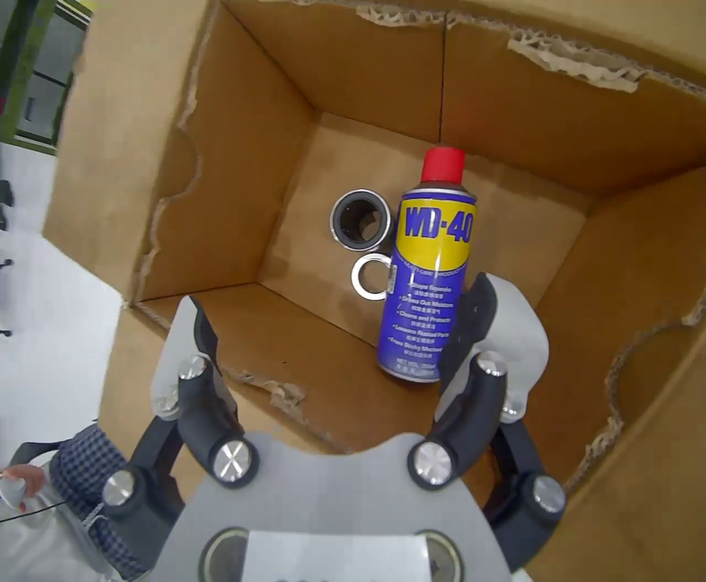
Estimate the distance between the camera and the box @ (217,128).
[A] 0.127 m
[B] 0.083 m
[C] 0.195 m
[D] 0.299 m

[C]

Estimate the distance between the camera and the spray can @ (437,213).
[A] 0.109 m
[B] 0.198 m
[C] 0.033 m
[D] 0.060 m

[B]

Width of the spray can @ (437,213) please.
[A] 0.032 m
[B] 0.061 m

[B]

Tell me the actual length of the spray can @ (437,213).
[A] 1.353 m
[B] 0.193 m
[C] 0.370 m
[D] 0.708 m

[B]

Tell me how far it is between the box @ (217,128) and the spray can @ (437,213).
[A] 0.114 m
[B] 0.179 m

[B]

